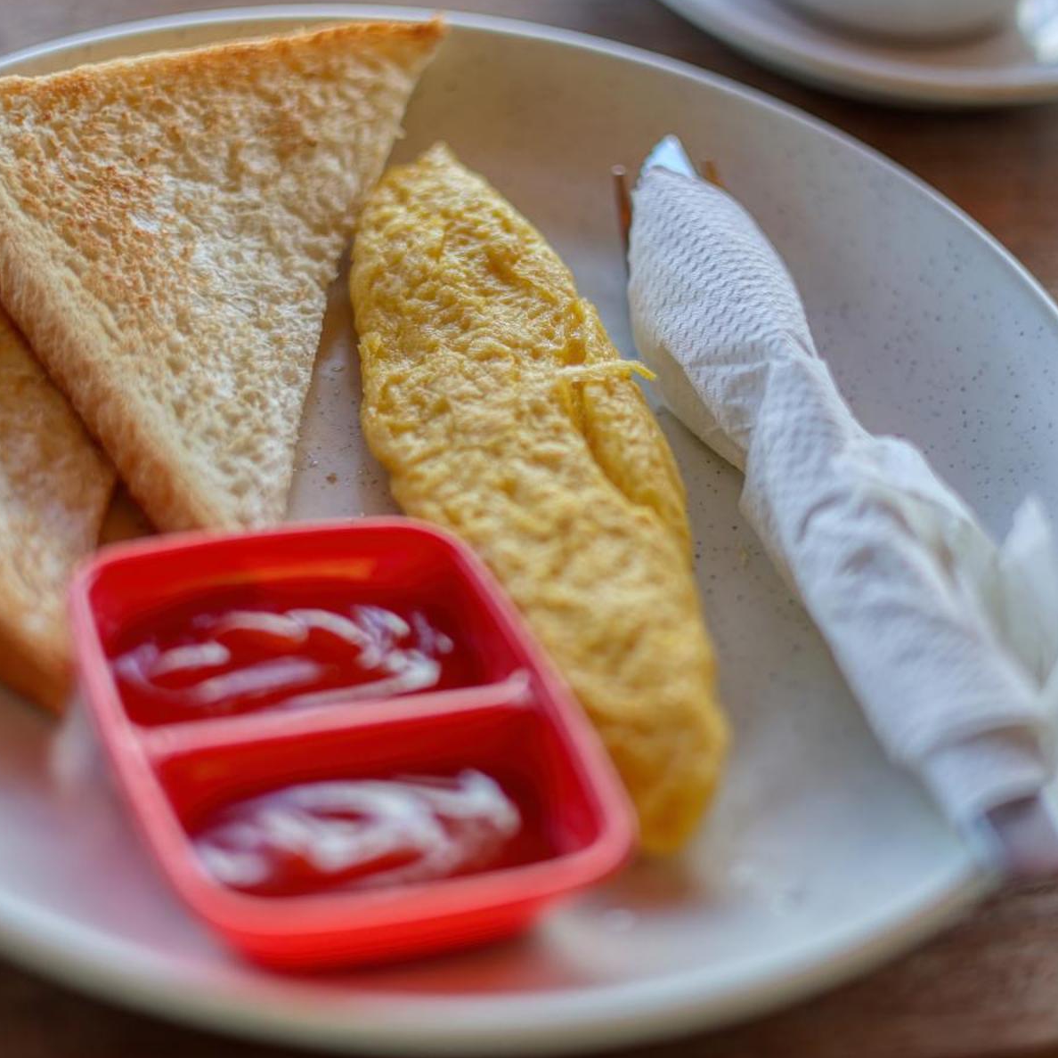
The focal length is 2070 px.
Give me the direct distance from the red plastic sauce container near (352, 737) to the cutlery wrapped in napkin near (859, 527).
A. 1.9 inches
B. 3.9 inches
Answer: B
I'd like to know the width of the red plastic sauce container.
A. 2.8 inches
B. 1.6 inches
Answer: A
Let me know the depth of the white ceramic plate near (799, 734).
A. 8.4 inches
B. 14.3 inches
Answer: B
